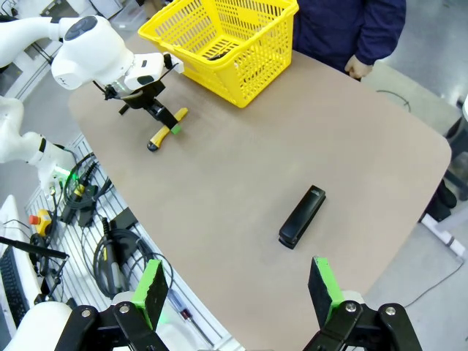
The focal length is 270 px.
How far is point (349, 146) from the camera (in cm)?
49.2
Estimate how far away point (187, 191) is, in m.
0.623
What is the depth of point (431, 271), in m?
0.894
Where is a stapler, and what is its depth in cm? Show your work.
Location: (302, 216)
Edges: (283, 244), (320, 188)
Apparent size = √((320 - 283)² + (244 - 188)²) = 67 px
Real size ≈ 11.9 cm
Distance from the camera = focal length × real size / apparent size = 270 × 11.9 / 67 = 48.0 cm
